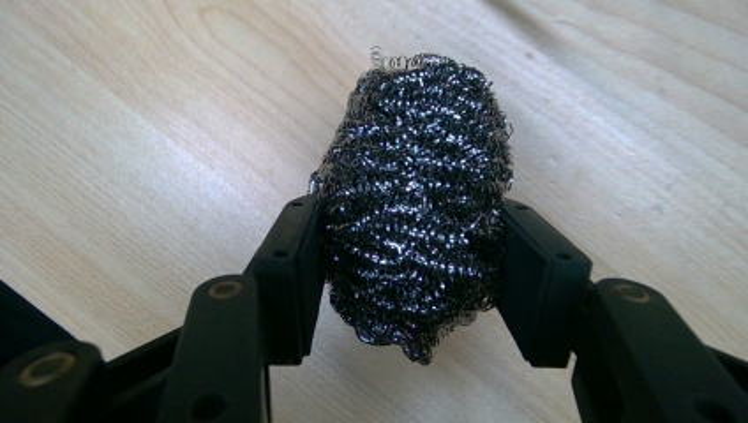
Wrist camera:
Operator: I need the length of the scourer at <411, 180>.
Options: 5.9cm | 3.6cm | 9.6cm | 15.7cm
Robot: 5.9cm
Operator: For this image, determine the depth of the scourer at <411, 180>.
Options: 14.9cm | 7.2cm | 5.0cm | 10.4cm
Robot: 7.2cm
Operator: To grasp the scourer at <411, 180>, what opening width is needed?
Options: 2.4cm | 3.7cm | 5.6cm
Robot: 3.7cm
